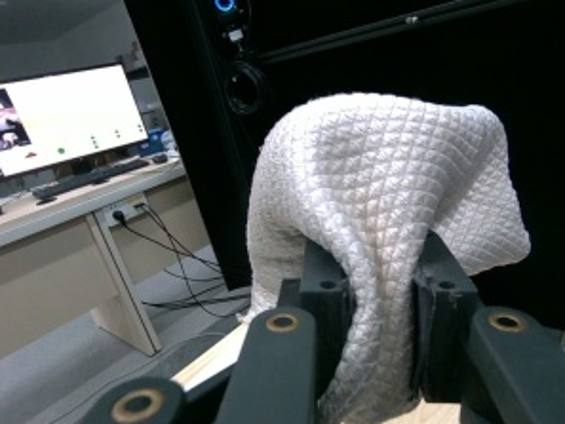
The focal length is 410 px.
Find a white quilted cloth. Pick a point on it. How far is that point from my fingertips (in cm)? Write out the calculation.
Where the fingertips would meet: pixel (374, 252), depth ≈ 11.2 cm
White quilted cloth: pixel (381, 191), depth ≈ 9.2 cm
Forward = object depth − fingertip depth = 9.2 − 11.2 = -2.0 cm
Right of the fingertips ≈ 0.0 cm
Down from the fingertips ≈ -1.5 cm
Total distance = √(forward² + right² + down²) = √((-2.0)² + 0.0² + (-1.5)²) = 2.5 cm
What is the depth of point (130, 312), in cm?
168.5
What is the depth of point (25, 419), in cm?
156.2
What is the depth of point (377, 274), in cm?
8.9
